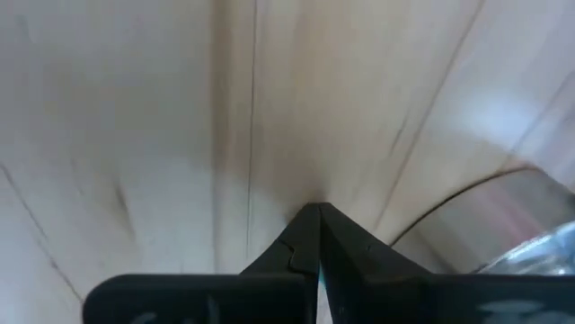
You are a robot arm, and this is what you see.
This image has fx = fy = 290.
### Estimate how far from the lens the spot at pixel (x=508, y=77) is. In cm, please. Leave out the unit.
10.3

### Camera-to-spot at pixel (x=62, y=163) range (cm)? Leave out the unit.
7.1

### Which has the larger distance to the camera, the spot at pixel (x=327, y=275) or the spot at pixel (x=93, y=63)?
spot at pixel (x=327, y=275)

### 19 cm — is the spot at pixel (x=196, y=147) closer than that to the camera? True or false?
true

### need distance the spot at pixel (x=458, y=229) to the spot at pixel (x=62, y=163)
In cm, please. Leave out the unit.
14.9

### Work out how far the spot at pixel (x=296, y=284) is from the spot at pixel (x=196, y=147). In cm, please. Leave out the unit.
5.6

### Could you check which is nearer to the camera, the spot at pixel (x=458, y=229) or the spot at pixel (x=296, y=284)?
spot at pixel (x=296, y=284)

